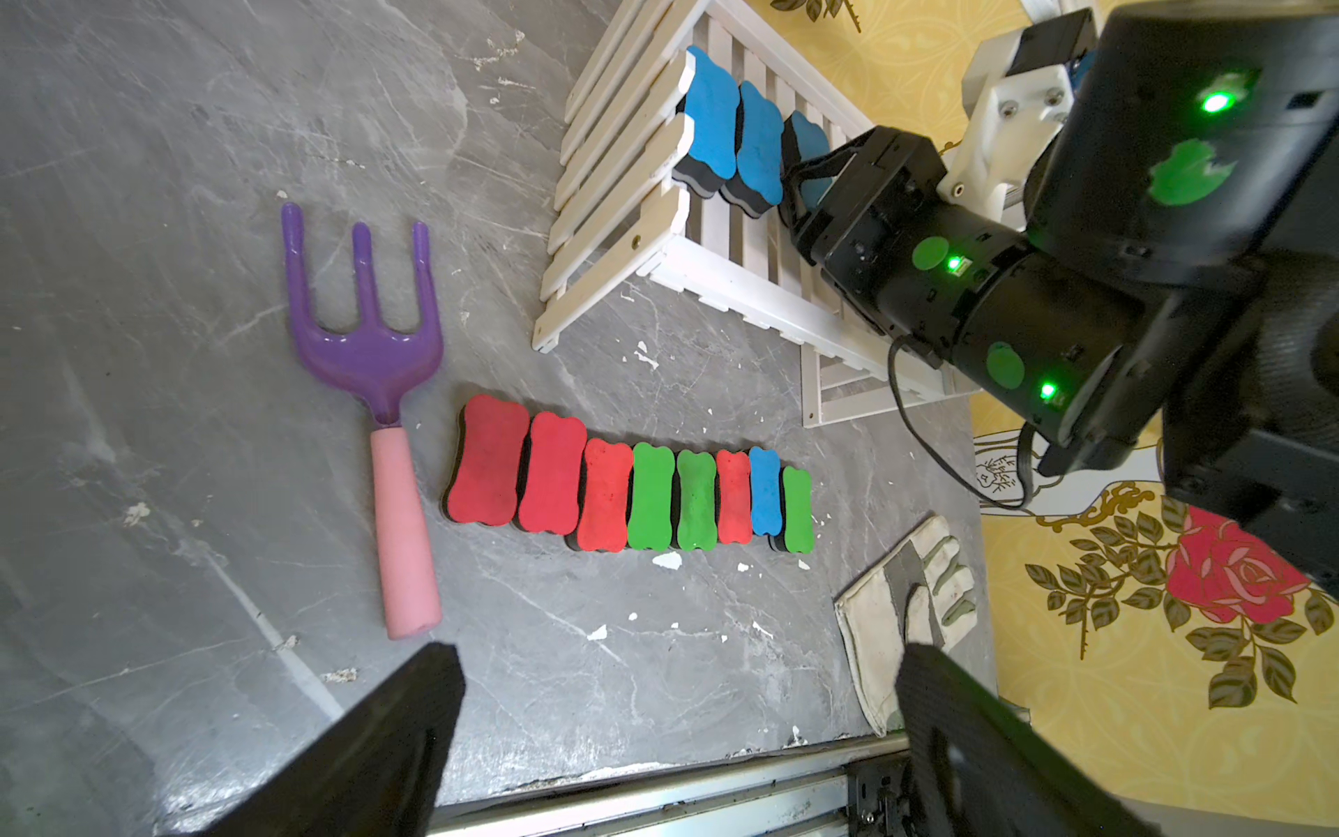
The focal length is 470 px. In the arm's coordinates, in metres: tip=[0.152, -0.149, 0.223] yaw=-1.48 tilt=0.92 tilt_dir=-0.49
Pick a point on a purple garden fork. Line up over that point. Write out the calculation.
Purple garden fork: pixel (374, 361)
Going straight down, the gripper lands at: (446, 586)
Offset right in the picture ≈ -0.052 m
Offset up in the picture ≈ 0.115 m
Picture right, in the arm's axes = (cos(yaw), sin(yaw)) = (cos(-1.48), sin(-1.48)) = (0.091, -0.996)
Picture up, in the arm's axes = (-sin(yaw), cos(yaw)) = (0.996, 0.091)
Move = offset right × picture right + offset up × picture up = -0.052 × (0.091, -0.996) + 0.115 × (0.996, 0.091) = (0.110, 0.062) m
New position = tip + move = (0.152, -0.149) + (0.110, 0.062) = (0.262, -0.087) m
Distance to move = √(0.110² + 0.062²) = 0.126 m
Already lined up (within 0.02 m)? 0.126 ≥ 0.02, so no
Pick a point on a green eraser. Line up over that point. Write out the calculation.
Green eraser: pixel (653, 460)
Going straight down, the gripper lands at: (446, 586)
Offset right in the picture ≈ 0.130 m
Offset up in the picture ≈ 0.078 m
Picture right, in the arm's axes = (cos(yaw), sin(yaw)) = (cos(-1.48), sin(-1.48)) = (0.091, -0.996)
Picture up, in the arm's axes = (-sin(yaw), cos(yaw)) = (0.996, 0.091)
Move = offset right × picture right + offset up × picture up = 0.130 × (0.091, -0.996) + 0.078 × (0.996, 0.091) = (0.090, -0.122) m
New position = tip + move = (0.152, -0.149) + (0.090, -0.122) = (0.242, -0.271) m
Distance to move = √(0.090² + (-0.122)²) = 0.152 m
Already lined up (within 0.02 m)? 0.152 ≥ 0.02, so no
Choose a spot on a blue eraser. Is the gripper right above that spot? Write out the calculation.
Blue eraser: pixel (764, 460)
Going straight down, the gripper lands at: (446, 586)
Offset right in the picture ≈ 0.248 m
Offset up in the picture ≈ 0.088 m
Picture right, in the arm's axes = (cos(yaw), sin(yaw)) = (cos(-1.48), sin(-1.48)) = (0.091, -0.996)
Picture up, in the arm's axes = (-sin(yaw), cos(yaw)) = (0.996, 0.091)
Move = offset right × picture right + offset up × picture up = 0.248 × (0.091, -0.996) + 0.088 × (0.996, 0.091) = (0.110, -0.239) m
New position = tip + move = (0.152, -0.149) + (0.110, -0.239) = (0.262, -0.388) m
Distance to move = √(0.110² + (-0.239)²) = 0.263 m
Lined up (within 0.02 m)? 0.263 ≥ 0.02, so no
